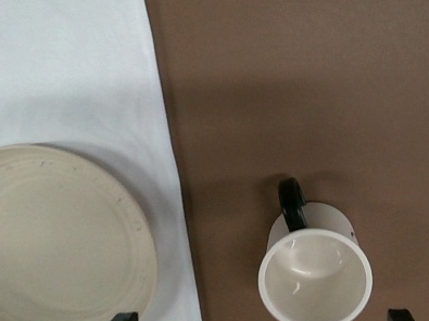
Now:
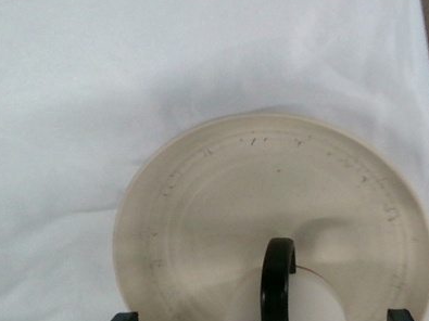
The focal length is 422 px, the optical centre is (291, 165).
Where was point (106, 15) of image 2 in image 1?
out of view
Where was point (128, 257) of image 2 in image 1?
out of view
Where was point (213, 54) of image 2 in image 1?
[18, 100]
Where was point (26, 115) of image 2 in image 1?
out of view
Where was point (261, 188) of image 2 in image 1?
[47, 197]
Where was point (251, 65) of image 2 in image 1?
[45, 111]
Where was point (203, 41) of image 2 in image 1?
[11, 90]
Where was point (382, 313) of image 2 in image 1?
[133, 297]
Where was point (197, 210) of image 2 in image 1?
[0, 208]
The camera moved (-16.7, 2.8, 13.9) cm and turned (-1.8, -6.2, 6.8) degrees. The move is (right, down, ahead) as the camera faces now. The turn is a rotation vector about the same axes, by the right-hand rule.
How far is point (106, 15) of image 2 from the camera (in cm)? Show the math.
Match in image 1: out of view, so can't triangulate
Depth by eye: about 27.6 cm
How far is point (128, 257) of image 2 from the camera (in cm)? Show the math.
Match in image 1: out of view, so can't triangulate
Depth by eye: about 30.8 cm
